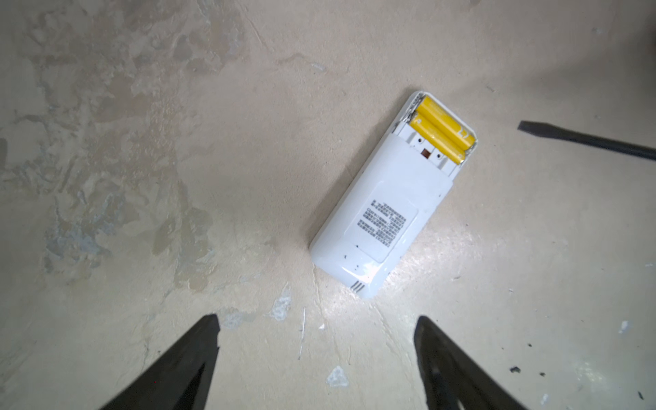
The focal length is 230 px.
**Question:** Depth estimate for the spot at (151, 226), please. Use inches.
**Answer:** 6.4 in, roughly.

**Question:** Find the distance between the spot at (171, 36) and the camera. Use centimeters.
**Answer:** It's roughly 14.9 cm from the lens.

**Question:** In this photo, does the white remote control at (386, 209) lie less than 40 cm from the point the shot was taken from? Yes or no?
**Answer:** yes

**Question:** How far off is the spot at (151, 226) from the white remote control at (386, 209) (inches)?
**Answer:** About 6.4 in, straight-line.

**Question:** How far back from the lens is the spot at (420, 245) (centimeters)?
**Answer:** I'd estimate 16.8 cm.

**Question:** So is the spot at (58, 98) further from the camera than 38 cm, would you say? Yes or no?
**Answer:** no

